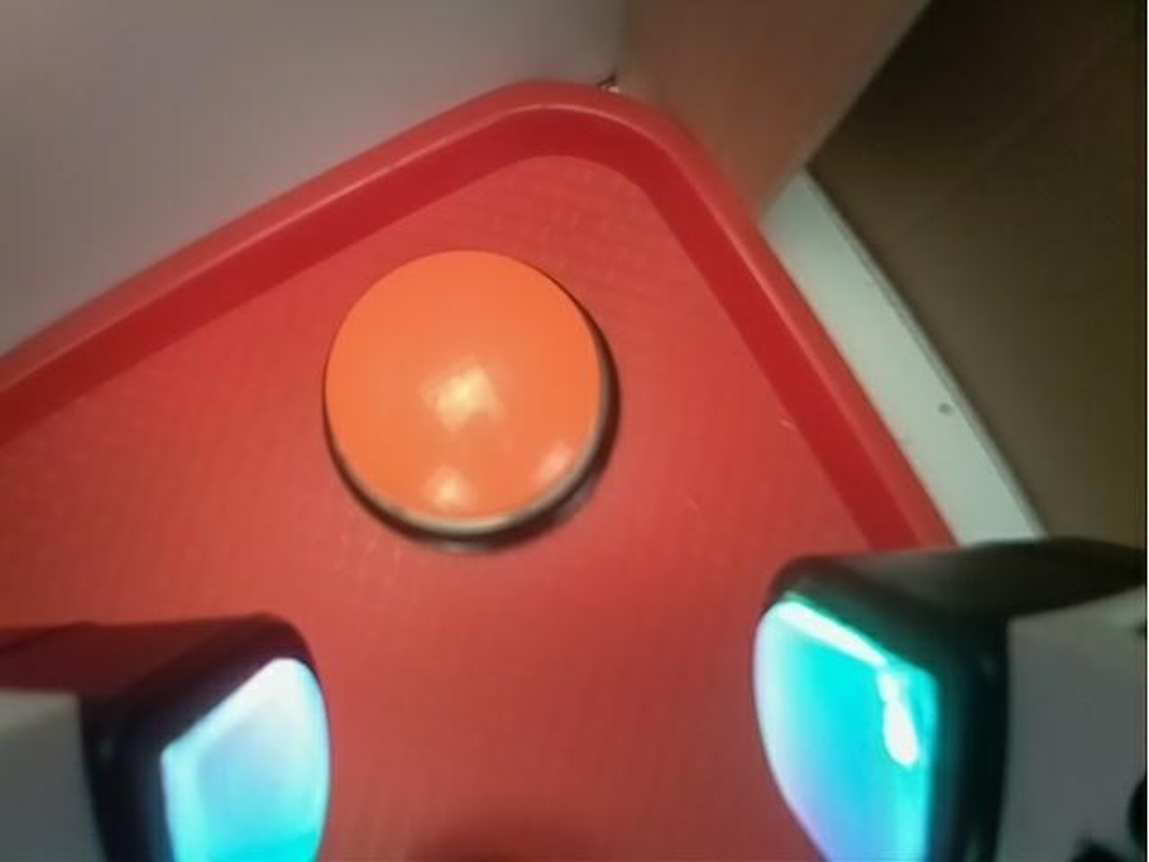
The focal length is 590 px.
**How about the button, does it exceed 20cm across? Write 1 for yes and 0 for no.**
0

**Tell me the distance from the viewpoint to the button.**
15cm.

